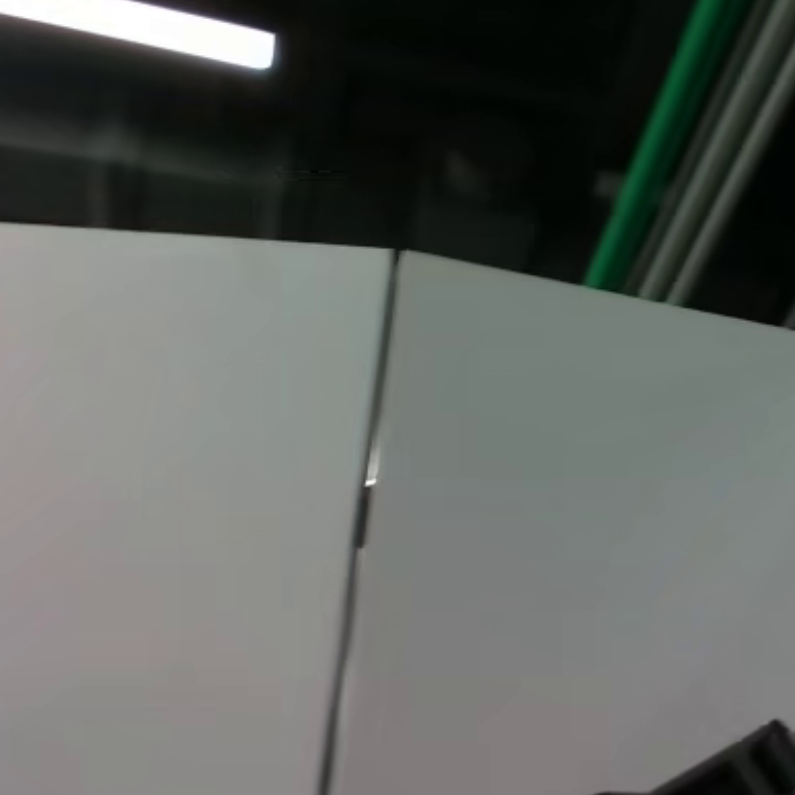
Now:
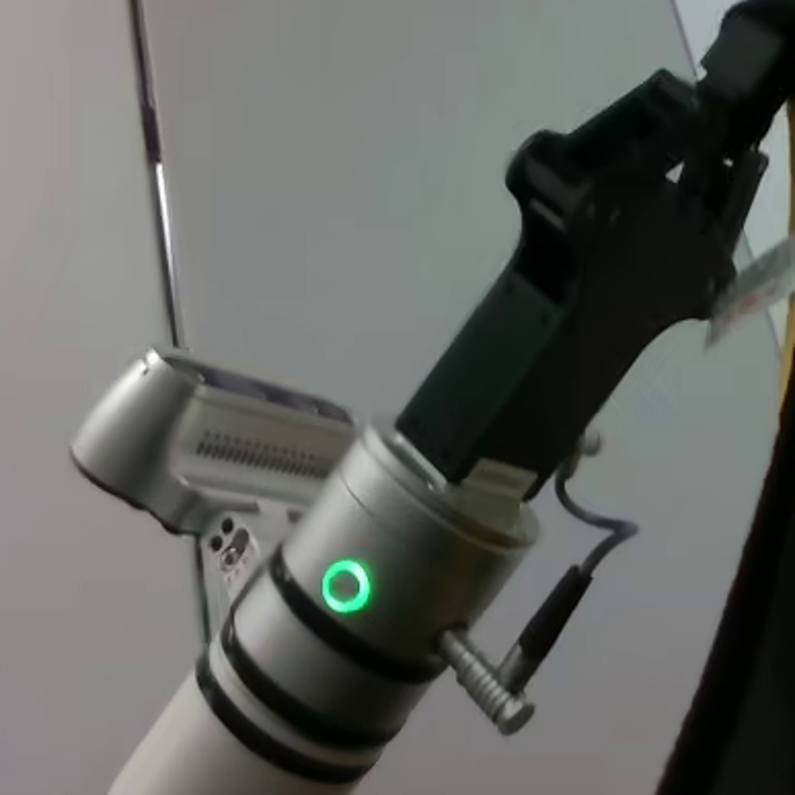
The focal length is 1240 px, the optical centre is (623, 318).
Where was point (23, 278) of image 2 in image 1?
[205, 650]
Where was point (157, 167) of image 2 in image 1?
[359, 550]
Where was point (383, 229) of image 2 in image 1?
[561, 647]
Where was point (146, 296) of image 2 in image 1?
[315, 688]
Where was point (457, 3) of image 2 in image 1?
[679, 419]
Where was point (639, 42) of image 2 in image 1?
out of view
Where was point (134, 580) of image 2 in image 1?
out of view
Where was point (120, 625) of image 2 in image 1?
out of view
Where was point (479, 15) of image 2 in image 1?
[699, 434]
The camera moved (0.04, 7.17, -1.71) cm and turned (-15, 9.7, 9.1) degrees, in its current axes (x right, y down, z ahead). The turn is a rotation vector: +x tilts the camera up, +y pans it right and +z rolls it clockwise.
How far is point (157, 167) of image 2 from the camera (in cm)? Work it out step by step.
Match in image 1: (359, 550)
Lens distortion: small
With the camera's turn undone = (359, 550) rotated by (15, -9.7, -9.1) degrees = (152, 284)
Disparity in y = 284 - 167 = 117 px
Pixels from centre = 284 - 318 = -34 px
Depth = (focal length × move down - pixels from centre × move ahead) / disparity = (1240 × 7.17 - (-34) × (-1.71)) / 117 = (8890.8 - 58.14) / 117 = 8832.66 / 117 = 75.5 cm
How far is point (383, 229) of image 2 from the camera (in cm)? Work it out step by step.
Match in image 1: (561, 647)
Lens distortion: small
With the camera's turn undone = (561, 647) rotated by (15, -9.7, -9.1) degrees = (379, 341)
Disparity in y = 341 - 229 = 112 px
Pixels from centre = 341 - 318 = 23 px
Depth = (focal length × move down - pixels from centre × move ahead) / disparity = (1240 × 7.17 - 23 × (-1.71)) / 112 = (8890.8 - (-39.33)) / 112 = 8930.13 / 112 = 79.7 cm
